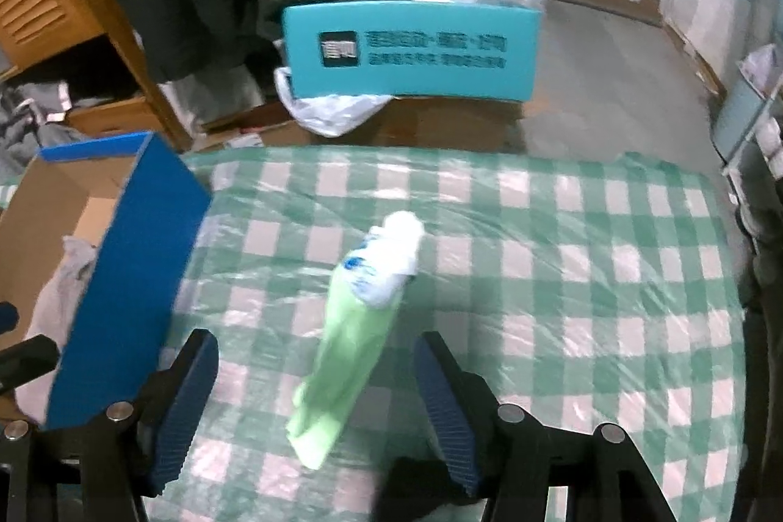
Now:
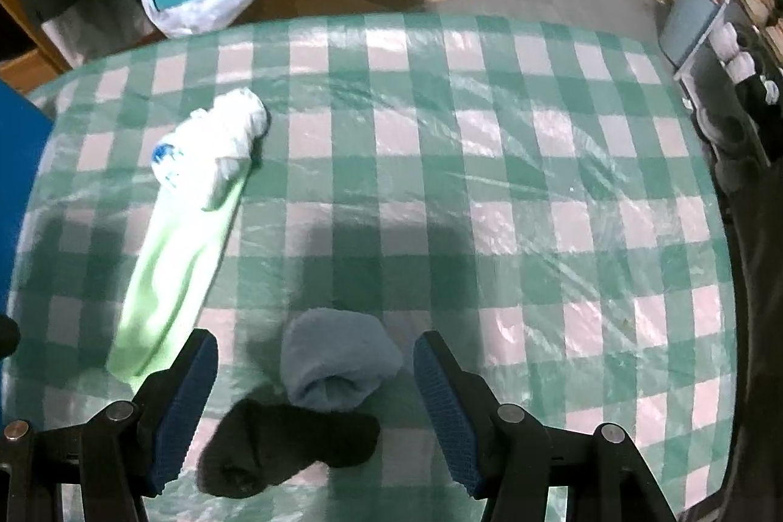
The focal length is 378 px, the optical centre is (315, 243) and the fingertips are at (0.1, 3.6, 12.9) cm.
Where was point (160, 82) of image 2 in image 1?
[324, 185]
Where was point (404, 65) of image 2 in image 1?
[526, 204]
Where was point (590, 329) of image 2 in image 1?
[636, 411]
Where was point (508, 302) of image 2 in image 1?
[583, 391]
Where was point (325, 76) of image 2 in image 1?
[467, 207]
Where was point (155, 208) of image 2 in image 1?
[329, 301]
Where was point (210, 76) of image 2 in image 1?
[371, 190]
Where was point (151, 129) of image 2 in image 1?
[317, 227]
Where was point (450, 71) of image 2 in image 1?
[558, 211]
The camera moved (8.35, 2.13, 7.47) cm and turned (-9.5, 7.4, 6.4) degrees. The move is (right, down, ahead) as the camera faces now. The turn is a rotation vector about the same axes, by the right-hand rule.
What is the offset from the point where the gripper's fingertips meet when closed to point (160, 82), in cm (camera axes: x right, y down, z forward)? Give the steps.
In image 1: (324, 185)
Lens distortion: too large to triangulate
Estimated depth ≈ 28.0 cm
Right of the camera ≈ -13.1 cm
Down from the camera ≈ -13.7 cm
Offset = (right, down, depth) - fingertips = (-13.1, -13.7, 28.0) - (0.1, 3.6, 12.9) = (-13.2, -17.3, 15.1) cm
Between the fingers? no
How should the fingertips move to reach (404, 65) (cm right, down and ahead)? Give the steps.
In image 1: (526, 204)
Lens distortion: too large to triangulate
Estimated depth ≈ 25.3 cm
Right of the camera ≈ 6.6 cm
Down from the camera ≈ -13.2 cm
Offset = (right, down, depth) - fingertips = (6.6, -13.2, 25.3) - (0.1, 3.6, 12.9) = (6.5, -16.8, 12.4) cm
Between the fingers? no
